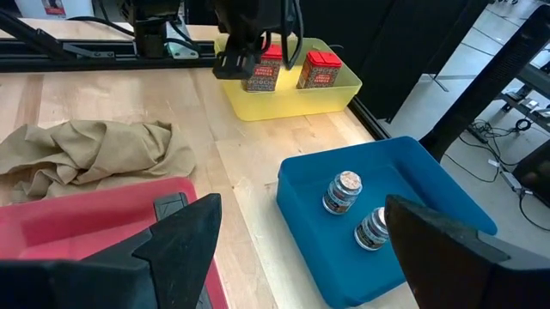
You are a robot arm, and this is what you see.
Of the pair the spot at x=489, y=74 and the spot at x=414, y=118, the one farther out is the spot at x=414, y=118.
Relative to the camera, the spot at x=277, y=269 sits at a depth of 330mm.
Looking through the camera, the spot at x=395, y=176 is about 481mm away.
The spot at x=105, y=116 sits 428mm from the camera.
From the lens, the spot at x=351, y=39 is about 1365mm away.
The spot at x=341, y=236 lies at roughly 380mm from the camera.
